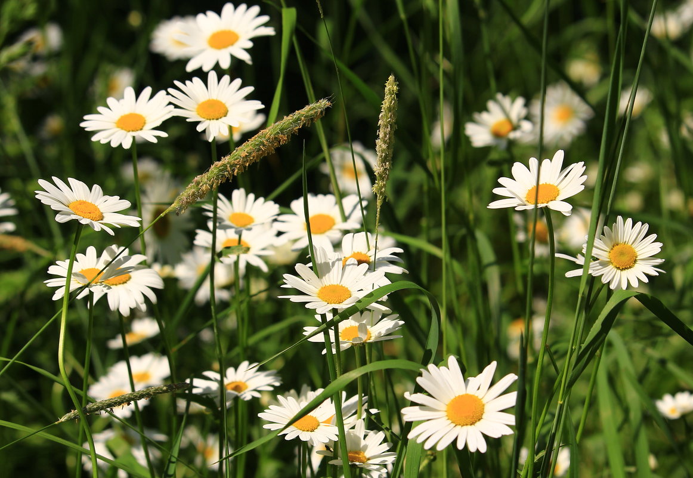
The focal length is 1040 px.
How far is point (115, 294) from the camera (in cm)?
46.0
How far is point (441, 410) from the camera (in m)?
0.389
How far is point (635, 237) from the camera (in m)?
0.432
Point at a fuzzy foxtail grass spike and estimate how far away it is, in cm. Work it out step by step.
Pixel: (249, 154)
Endpoints: (165, 212), (327, 99)
Size in the image = sqrt((327 - 165)^2 + (212 - 99)^2) = 198 px
Physical size ≈ 7.6 cm
Depth = focal length * physical size / size in the image = 1040 * 7.6 / 198 = 39.9 cm
